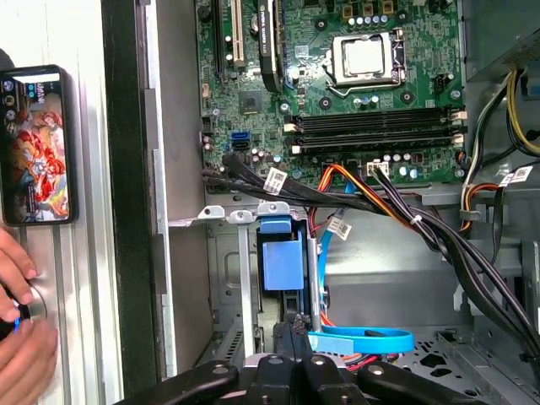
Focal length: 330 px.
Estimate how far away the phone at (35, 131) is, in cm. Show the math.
True size ≈ 16.6 cm
Edges: (31, 66), (42, 225)
Apparent size = √((42 − 31)² + (225 − 66)²) = 159 px
Depth = focal length × true size ÷ apparent size = 330 × 16.6 ÷ 159 = 34.5 cm
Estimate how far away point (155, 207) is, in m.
0.17
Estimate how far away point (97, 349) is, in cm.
36.0
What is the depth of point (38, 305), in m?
0.36
